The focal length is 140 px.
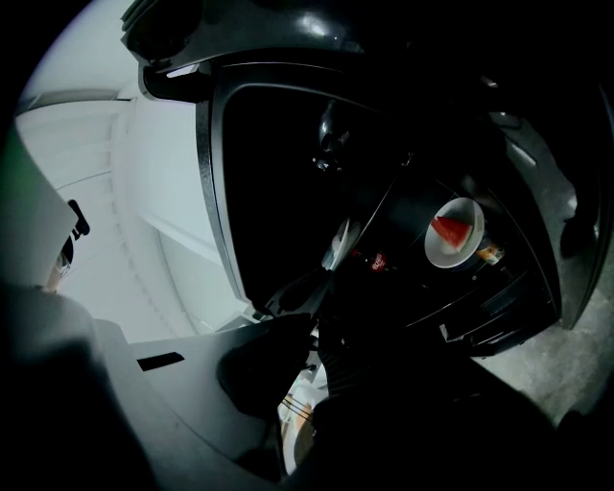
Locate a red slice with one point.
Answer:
[455,230]

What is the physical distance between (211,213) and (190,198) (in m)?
0.77

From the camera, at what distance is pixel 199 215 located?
2.183 feet

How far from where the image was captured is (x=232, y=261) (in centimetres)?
19.3

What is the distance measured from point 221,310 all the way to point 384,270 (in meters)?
1.82

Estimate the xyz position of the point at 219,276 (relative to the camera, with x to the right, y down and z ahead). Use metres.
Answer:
(-0.836, 0.272, 1.147)

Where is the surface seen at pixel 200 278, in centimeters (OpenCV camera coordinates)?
(-118.2, 33.9, 127.3)

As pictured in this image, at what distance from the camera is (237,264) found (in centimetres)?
19.4

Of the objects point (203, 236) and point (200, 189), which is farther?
point (203, 236)

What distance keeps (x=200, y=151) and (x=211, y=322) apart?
255.6 centimetres

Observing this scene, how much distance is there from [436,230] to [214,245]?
0.94 meters

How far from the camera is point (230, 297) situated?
1.26 m

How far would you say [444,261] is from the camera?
0.738ft

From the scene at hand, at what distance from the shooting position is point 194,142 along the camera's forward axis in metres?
0.48

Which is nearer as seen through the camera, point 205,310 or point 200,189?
point 200,189

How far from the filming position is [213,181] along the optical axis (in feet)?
0.36

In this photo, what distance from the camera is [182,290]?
1.58 metres

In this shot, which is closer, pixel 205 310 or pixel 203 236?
pixel 203 236
